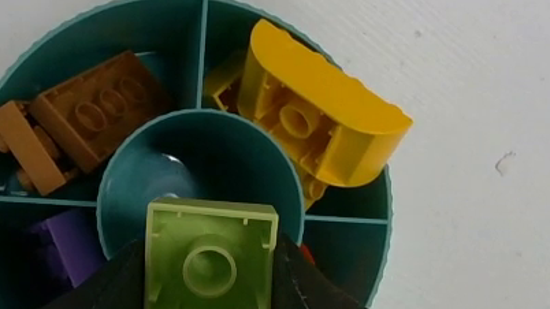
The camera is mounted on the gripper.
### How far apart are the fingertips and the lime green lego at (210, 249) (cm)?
1.4 cm

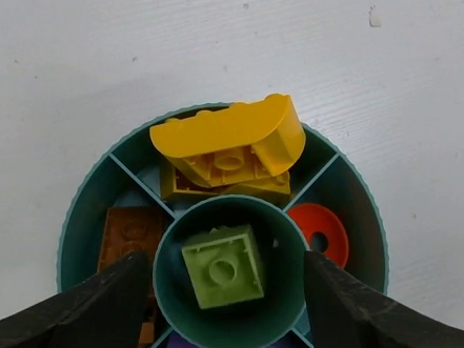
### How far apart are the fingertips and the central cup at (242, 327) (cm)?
4.2 cm

